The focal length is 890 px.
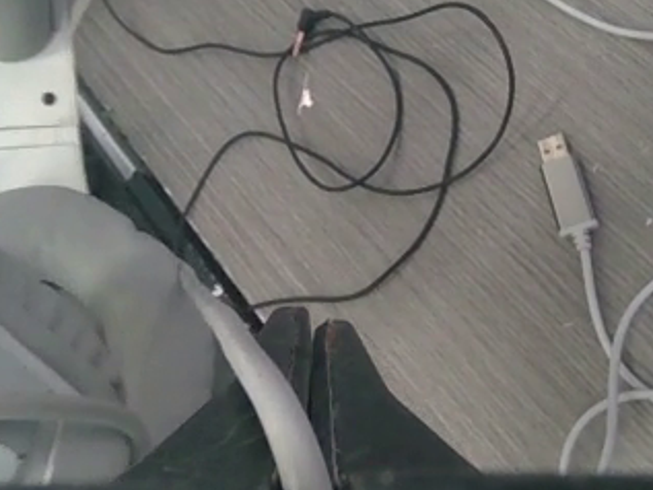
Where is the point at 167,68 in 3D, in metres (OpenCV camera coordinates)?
(-0.098, -0.110, 0.552)

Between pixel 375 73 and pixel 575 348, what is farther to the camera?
pixel 375 73

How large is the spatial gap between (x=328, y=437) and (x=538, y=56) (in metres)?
0.36

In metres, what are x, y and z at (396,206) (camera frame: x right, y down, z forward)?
(0.035, -0.019, 0.450)

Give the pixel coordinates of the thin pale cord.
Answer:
[260,367]

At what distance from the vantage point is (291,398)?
0.333 feet

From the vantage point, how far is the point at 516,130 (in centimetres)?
42.4

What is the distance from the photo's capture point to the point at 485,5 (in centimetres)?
44.3

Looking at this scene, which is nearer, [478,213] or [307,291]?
[478,213]

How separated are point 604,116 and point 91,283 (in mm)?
264

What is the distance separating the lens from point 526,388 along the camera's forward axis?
40.0 cm

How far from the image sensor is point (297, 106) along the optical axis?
49.4 cm

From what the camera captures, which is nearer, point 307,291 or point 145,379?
point 145,379

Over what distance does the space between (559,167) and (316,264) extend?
0.452ft

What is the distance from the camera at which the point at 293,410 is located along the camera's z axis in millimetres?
99

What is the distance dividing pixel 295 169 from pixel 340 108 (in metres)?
0.04

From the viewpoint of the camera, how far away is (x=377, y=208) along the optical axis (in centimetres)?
45.6

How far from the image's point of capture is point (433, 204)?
440 mm
